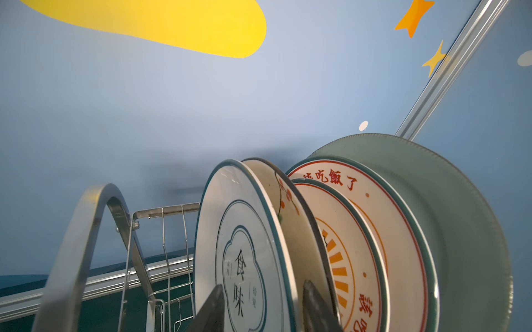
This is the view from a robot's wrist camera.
Sideways distance, fingertips to the cream plate at (x=287, y=195)? Answer in centimetres. Number only. Positive means right.
Answer:
1.6
Sideways distance, fingertips to the sunburst plate at (x=339, y=259)? Answer in centimetres. Number only. Use signs: + is right.
Answer:
7.3
Sideways distance, fingertips to the large grey-green plate at (x=460, y=215)? Answer in centimetres. Number only. Count right as positive.
Answer:
13.3
Sideways distance, fingertips to the red-lettered plate at (x=388, y=215)? Answer in centimetres. Number only. Count right as positive.
Answer:
10.0
Along the tool's pointing axis, how far past the tip is the cream plate at (x=287, y=195)? Answer in centimetres. Number only.
Answer:
3.3
Teleop check: in the wrist view, should I jog up or down to line up with the large grey-green plate at (x=460, y=215), and how far? Answer in centimetres. Number only. Count up as positive.
Answer:
1.5
How far from the camera would you say the sunburst plate at (x=339, y=259) is? Answer in centimetres. Number only.
Answer:
17.1
